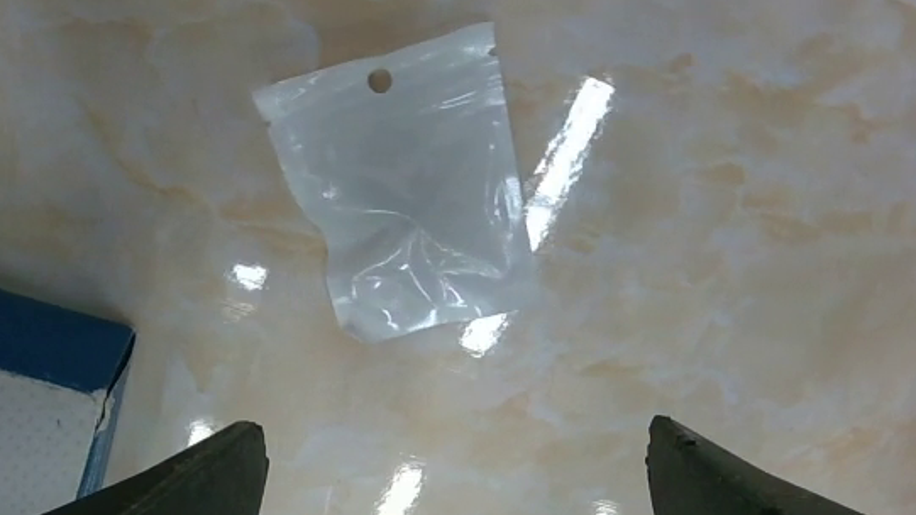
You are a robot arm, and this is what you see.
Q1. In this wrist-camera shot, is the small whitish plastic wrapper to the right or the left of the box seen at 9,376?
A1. right

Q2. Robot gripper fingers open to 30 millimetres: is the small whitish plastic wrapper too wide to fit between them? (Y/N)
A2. Y

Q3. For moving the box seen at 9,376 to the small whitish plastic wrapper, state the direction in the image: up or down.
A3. up

